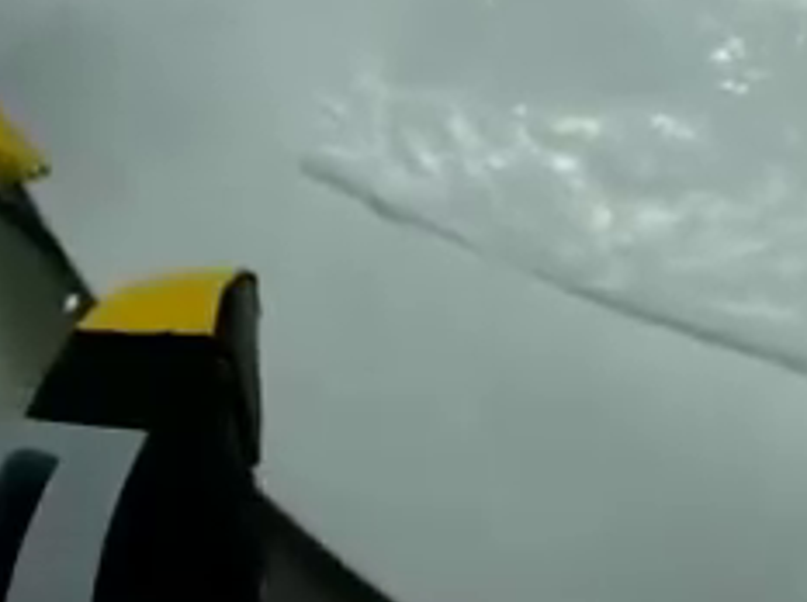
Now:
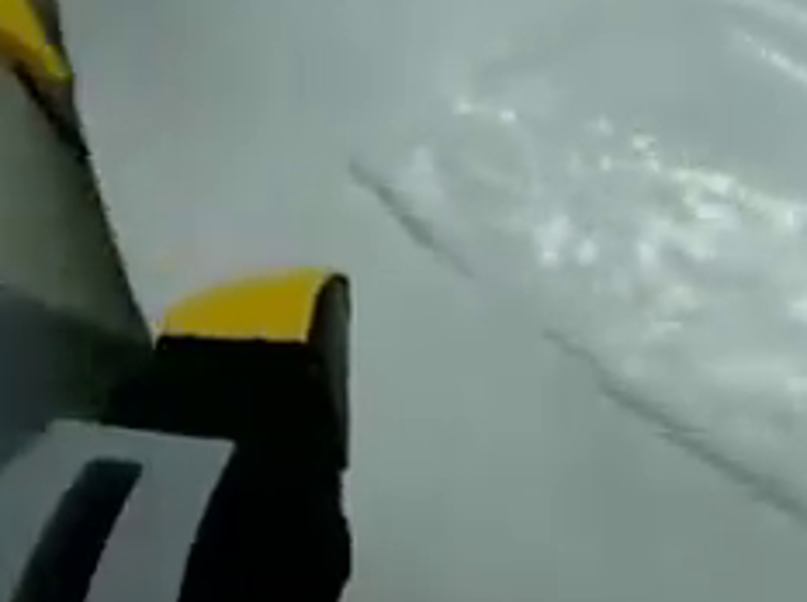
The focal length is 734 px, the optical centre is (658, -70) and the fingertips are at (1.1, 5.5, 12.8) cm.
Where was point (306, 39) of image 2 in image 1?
[219, 63]
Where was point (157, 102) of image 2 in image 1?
[90, 150]
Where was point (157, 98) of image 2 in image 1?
[89, 147]
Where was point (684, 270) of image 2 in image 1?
[626, 192]
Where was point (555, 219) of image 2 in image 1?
[495, 171]
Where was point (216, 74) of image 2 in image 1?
[141, 112]
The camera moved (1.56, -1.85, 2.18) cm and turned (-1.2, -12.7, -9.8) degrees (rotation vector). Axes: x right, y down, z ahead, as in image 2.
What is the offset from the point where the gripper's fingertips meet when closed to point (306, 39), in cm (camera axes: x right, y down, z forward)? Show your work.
Match in image 1: (219, 63)
Lens distortion: too large to triangulate
Depth by eye ≈ 24.5 cm
Right of the camera ≈ -12.9 cm
Down from the camera ≈ 4.0 cm
From the fingertips = (right, down, depth) - fingertips = (-12.9, 4.0, 24.5) - (1.1, 5.5, 12.8) = (-14.0, -1.5, 11.7) cm
Between the fingers? no
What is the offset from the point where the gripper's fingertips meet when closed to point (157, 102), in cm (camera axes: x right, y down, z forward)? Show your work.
Match in image 1: (90, 150)
Lens distortion: too large to triangulate
Depth by eye ≈ 21.7 cm
Right of the camera ≈ -18.2 cm
Down from the camera ≈ 6.3 cm
From the fingertips = (right, down, depth) - fingertips = (-18.2, 6.3, 21.7) - (1.1, 5.5, 12.8) = (-19.3, 0.8, 8.9) cm
Between the fingers? no
